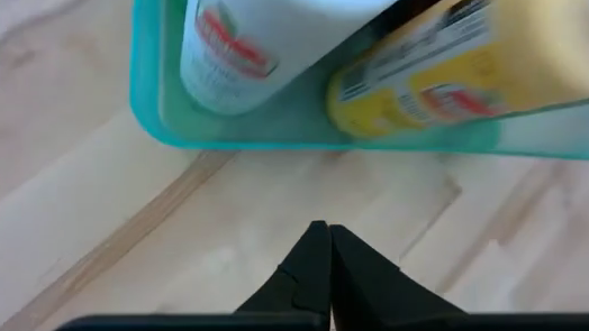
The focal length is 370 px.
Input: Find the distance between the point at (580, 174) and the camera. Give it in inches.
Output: Approx. 11.5 inches
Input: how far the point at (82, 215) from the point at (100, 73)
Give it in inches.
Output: Approx. 2.8 inches
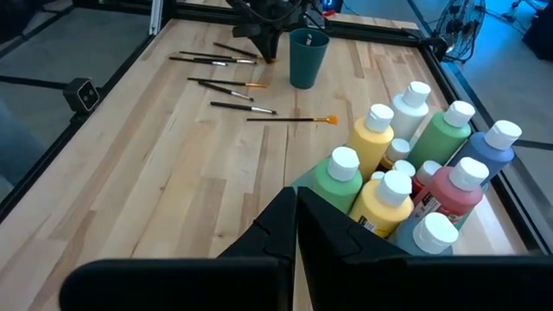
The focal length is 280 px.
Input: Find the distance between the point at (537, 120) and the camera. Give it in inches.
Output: Approx. 82.5 inches
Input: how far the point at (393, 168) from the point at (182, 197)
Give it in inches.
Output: Approx. 11.6 inches
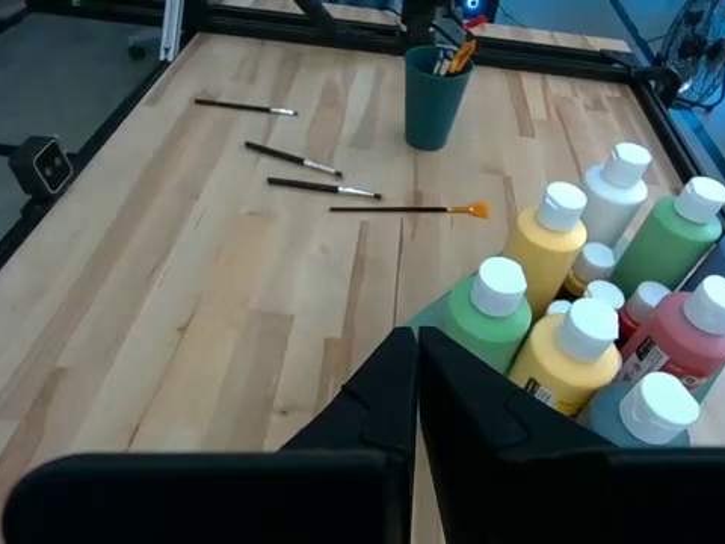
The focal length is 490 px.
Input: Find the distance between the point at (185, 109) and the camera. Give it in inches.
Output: Approx. 25.6 inches
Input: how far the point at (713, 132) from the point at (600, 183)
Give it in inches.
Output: Approx. 104.6 inches
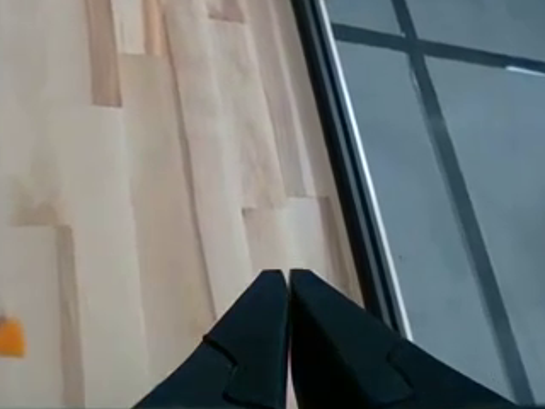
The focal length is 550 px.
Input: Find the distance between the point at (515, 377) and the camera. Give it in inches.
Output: Approx. 65.1 inches
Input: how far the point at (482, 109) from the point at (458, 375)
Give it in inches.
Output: Approx. 86.3 inches
